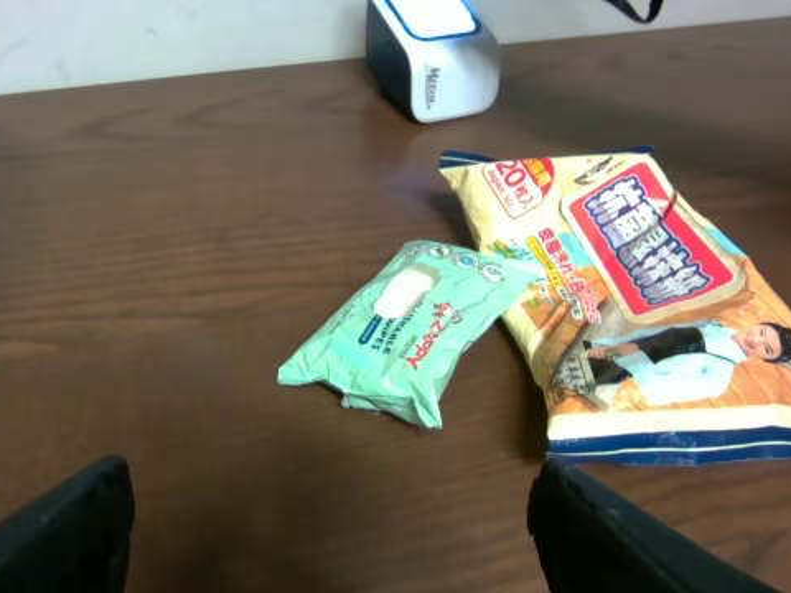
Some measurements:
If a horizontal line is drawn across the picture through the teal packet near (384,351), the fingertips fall below it.
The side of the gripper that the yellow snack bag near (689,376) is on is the right.
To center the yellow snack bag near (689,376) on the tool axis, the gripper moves 142 mm right and 47 mm down.
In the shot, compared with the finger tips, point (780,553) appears lower.
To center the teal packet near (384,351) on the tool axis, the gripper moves 26 mm right and 58 mm down.
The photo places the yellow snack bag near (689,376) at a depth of 208 mm.
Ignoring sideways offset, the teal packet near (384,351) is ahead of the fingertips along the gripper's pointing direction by 140 mm.
